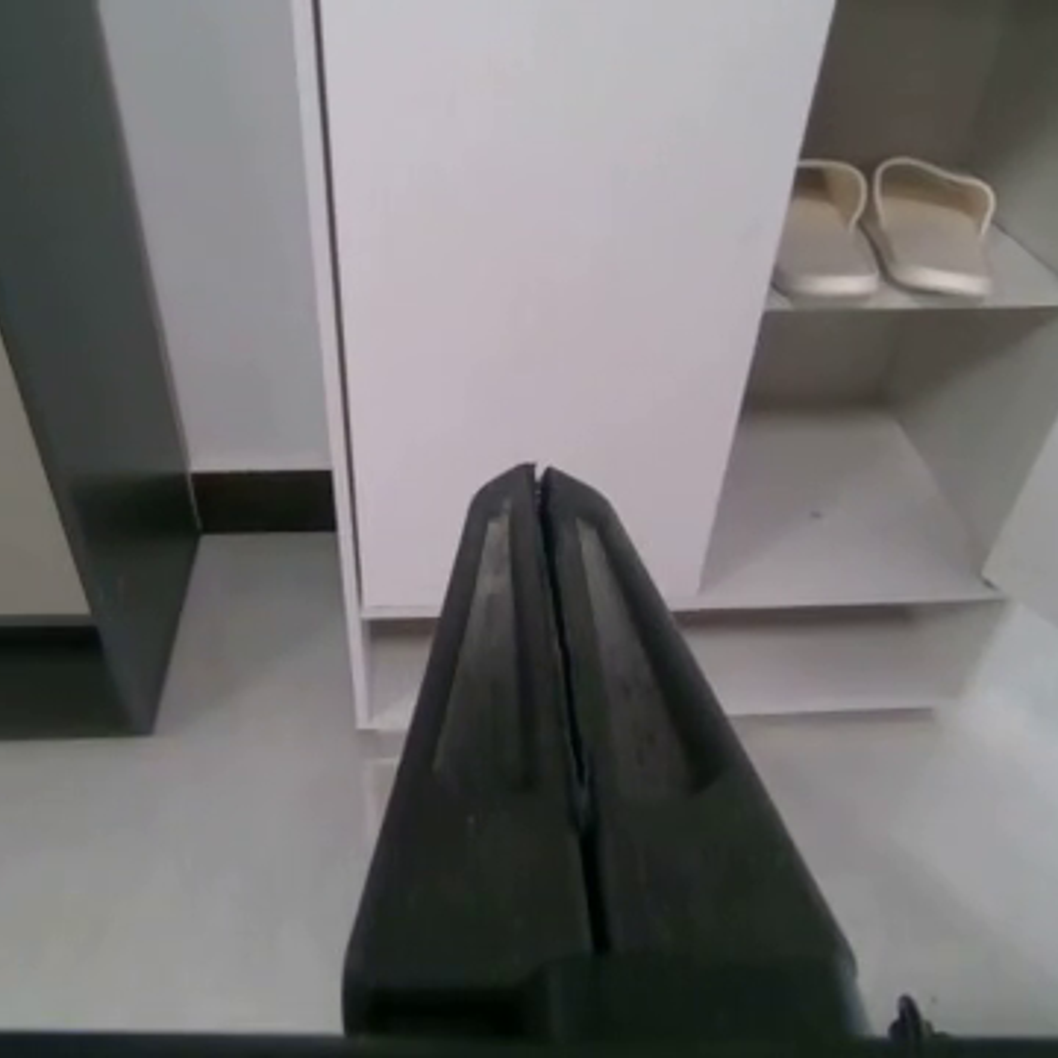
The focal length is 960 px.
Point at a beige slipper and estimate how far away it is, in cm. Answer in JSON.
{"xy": [930, 204], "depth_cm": 60.5}
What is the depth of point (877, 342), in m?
0.77
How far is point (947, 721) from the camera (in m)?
0.71
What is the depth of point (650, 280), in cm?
47.8
